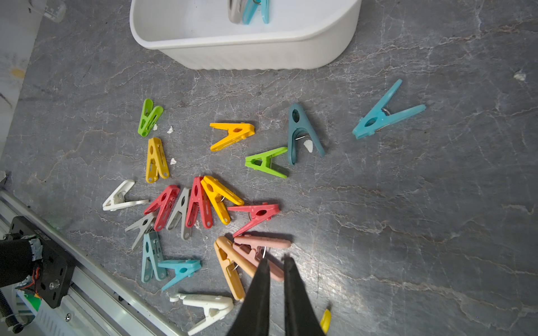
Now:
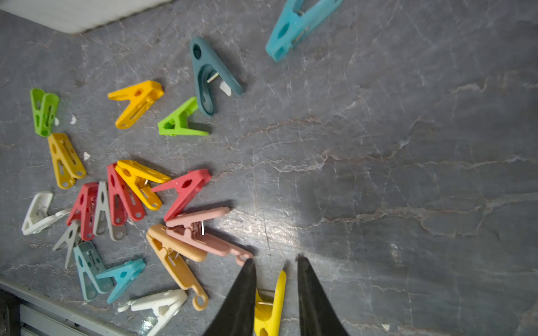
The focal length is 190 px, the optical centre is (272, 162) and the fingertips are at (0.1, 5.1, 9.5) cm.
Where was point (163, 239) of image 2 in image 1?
[228, 251]
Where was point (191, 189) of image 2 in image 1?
[264, 219]
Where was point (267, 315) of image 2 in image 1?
out of view
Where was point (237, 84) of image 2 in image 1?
[322, 148]
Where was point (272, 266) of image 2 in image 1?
[317, 302]
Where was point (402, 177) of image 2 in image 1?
[449, 262]
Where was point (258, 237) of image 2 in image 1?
[310, 274]
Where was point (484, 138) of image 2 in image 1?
[526, 252]
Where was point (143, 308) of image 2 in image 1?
[194, 305]
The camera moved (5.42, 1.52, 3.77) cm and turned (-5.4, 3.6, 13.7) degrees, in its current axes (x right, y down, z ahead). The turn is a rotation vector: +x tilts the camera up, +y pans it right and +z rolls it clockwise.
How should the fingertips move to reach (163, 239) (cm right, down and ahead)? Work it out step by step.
Match in image 1: (228, 251)
Lens distortion: small
With the camera's turn undone = (228, 251) rotated by (5.4, -3.6, -13.7) degrees = (237, 240)
Shift in x = 237 - 163 = 74 px
Pixels from centre = 237 - 272 = -35 px
Depth = (focal length * move right - pixels from centre * move ahead) / shift = (190 * 5.42 - (-35) * 3.77) / 74 = (1029.8 - (-131.95)) / 74 = 1161.75 / 74 = 15.7 cm
Right of the camera ~ -9.1 cm
Down from the camera ~ 5.9 cm
From the fingertips = (right, down, depth) - fingertips = (-9.1, 5.9, 15.7) - (0.1, 5.1, 9.5) = (-9.2, 0.8, 6.2) cm
If I closed now, would that point be between the fingertips? no
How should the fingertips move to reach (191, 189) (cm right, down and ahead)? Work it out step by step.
Match in image 1: (264, 219)
Lens distortion: small
With the camera's turn undone = (264, 219) rotated by (5.4, -3.6, -13.7) degrees = (264, 202)
Shift in x = 264 - 191 = 73 px
Pixels from centre = 264 - 272 = -8 px
Depth = (focal length * move right - pixels from centre * move ahead) / shift = (190 * 5.42 - (-8) * 3.77) / 73 = (1029.8 - (-30.16)) / 73 = 1059.96 / 73 = 14.5 cm
Right of the camera ~ -6.2 cm
Down from the camera ~ 1.9 cm
From the fingertips = (right, down, depth) - fingertips = (-6.2, 1.9, 14.5) - (0.1, 5.1, 9.5) = (-6.3, -3.2, 5.0) cm
If I closed now, would that point be between the fingertips? no
